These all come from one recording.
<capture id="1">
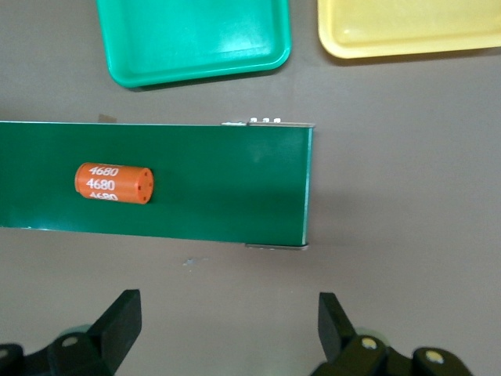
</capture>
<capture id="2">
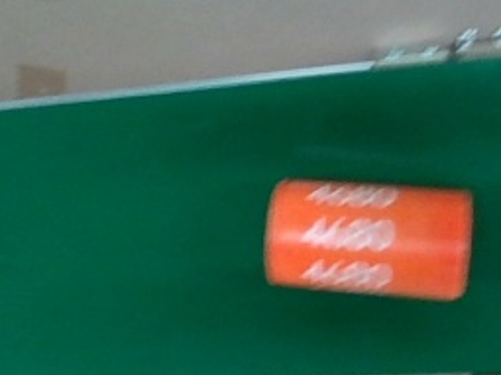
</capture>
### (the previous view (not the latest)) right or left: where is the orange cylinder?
Left

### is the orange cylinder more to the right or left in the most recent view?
Right

